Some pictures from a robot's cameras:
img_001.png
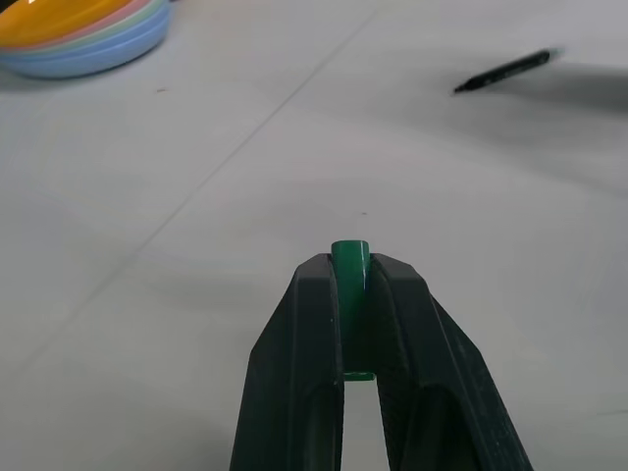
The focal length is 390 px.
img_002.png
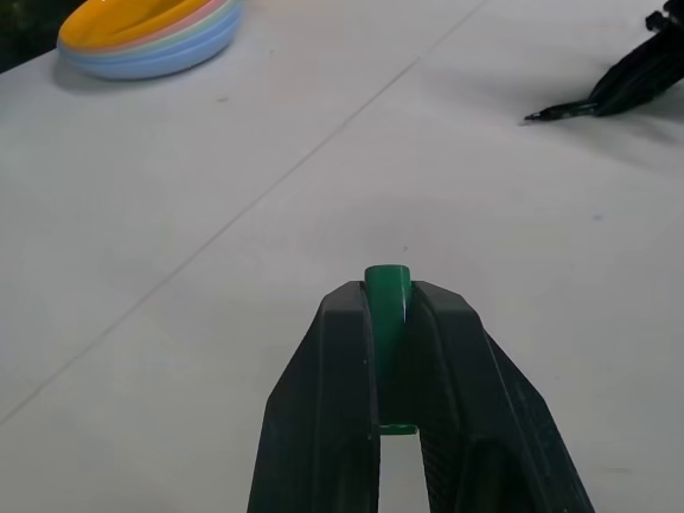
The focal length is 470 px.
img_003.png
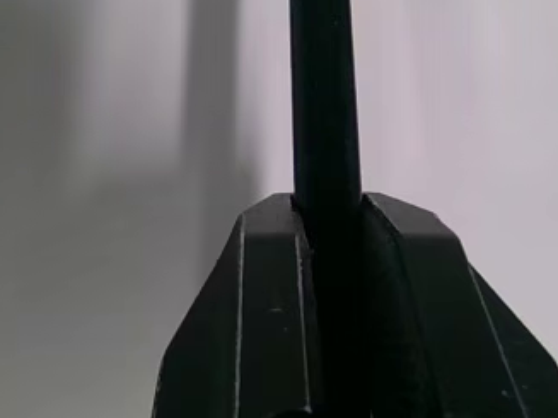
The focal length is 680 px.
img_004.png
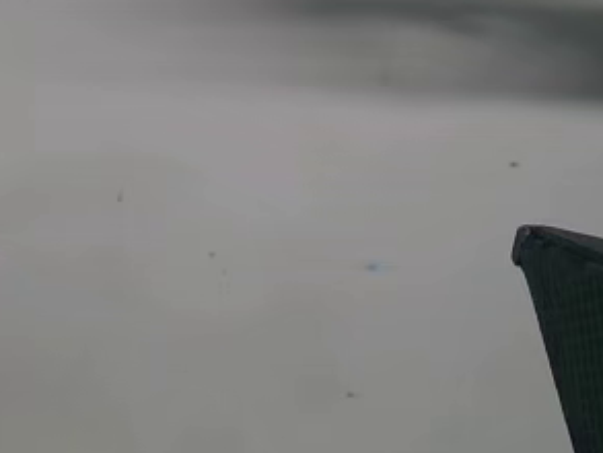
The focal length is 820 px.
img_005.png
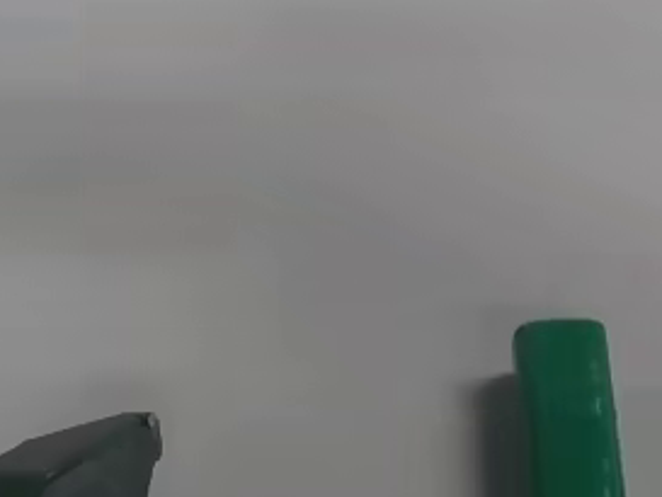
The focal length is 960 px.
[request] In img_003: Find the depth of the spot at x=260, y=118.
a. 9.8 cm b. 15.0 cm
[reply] b
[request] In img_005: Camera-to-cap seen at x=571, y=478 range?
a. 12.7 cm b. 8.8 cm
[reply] b
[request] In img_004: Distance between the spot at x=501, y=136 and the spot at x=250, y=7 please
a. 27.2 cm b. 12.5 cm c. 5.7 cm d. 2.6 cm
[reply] b
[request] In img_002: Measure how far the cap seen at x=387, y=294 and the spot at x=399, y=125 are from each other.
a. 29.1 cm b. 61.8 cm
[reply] a
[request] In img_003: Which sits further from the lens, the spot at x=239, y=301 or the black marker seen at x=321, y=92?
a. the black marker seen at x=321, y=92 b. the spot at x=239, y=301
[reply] a
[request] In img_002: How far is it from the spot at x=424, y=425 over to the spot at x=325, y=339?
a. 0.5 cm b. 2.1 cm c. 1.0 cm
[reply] b
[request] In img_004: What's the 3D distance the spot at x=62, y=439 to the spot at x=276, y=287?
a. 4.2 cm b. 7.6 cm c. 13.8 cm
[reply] b
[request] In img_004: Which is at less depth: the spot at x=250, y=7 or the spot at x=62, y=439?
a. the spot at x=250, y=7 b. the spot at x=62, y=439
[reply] b
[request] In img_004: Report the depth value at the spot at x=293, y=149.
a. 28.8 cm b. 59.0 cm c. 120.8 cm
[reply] a
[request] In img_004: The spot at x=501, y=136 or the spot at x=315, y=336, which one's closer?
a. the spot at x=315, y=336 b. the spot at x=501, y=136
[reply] a
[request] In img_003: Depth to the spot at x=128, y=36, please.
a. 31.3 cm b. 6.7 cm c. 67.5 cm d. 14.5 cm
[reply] d
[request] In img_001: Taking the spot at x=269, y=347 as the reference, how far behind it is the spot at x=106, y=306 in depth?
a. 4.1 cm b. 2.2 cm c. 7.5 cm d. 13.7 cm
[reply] d
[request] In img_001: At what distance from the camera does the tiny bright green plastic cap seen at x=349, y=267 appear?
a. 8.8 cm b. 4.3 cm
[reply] a
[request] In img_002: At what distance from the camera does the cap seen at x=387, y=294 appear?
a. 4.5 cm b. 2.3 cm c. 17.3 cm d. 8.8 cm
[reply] d
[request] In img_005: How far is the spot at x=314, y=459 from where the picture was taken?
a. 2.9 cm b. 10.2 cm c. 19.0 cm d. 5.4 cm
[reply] b
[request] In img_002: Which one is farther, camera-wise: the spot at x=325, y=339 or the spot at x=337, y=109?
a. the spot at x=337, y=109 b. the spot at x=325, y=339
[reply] a
